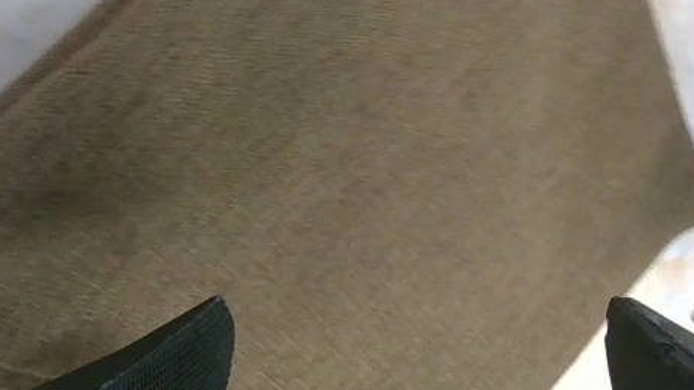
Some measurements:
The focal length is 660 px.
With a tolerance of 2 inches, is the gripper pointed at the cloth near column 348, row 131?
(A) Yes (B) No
(A) Yes
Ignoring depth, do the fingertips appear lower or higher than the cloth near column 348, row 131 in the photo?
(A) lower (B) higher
(A) lower
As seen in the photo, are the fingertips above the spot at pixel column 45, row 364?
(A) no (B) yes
(B) yes
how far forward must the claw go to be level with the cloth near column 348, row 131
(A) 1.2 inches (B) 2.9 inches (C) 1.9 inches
(B) 2.9 inches
